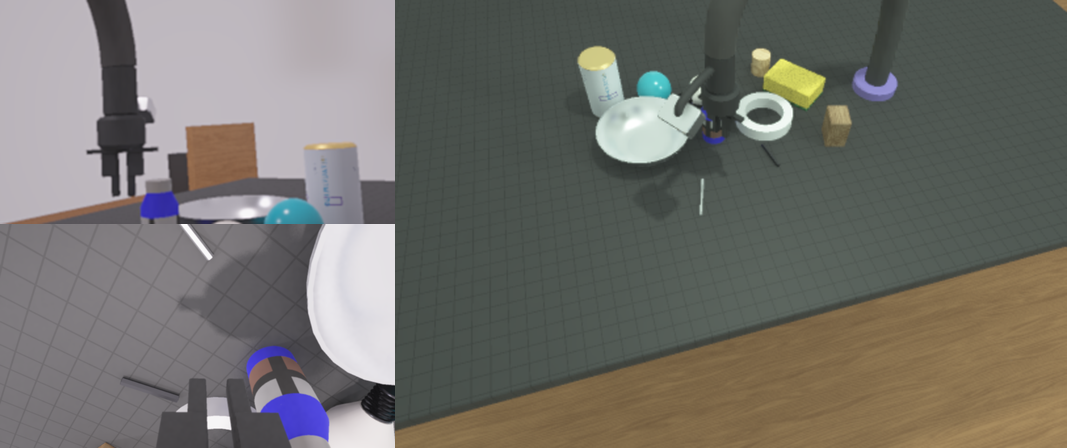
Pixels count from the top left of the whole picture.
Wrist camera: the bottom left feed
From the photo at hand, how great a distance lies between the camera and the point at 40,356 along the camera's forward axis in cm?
21.6

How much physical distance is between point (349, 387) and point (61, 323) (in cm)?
27.2

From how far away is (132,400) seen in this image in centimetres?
24.1

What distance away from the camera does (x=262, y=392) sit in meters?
0.168

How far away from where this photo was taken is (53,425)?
0.871 ft

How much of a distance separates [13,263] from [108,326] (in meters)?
0.080

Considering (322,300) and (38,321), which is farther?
(38,321)

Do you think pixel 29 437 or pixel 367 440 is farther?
pixel 29 437

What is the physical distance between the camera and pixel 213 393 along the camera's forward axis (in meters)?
0.233

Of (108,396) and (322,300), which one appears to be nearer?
(322,300)

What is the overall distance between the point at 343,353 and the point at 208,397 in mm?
127

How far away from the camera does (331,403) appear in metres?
0.235

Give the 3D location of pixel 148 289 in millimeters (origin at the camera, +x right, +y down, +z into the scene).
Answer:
(-38, -37, 180)

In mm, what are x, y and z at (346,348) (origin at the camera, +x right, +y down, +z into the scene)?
(109, 9, 168)

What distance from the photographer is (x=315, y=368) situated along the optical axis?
21.3 centimetres

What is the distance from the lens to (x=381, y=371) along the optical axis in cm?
16.6

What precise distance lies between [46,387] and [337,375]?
0.289 metres
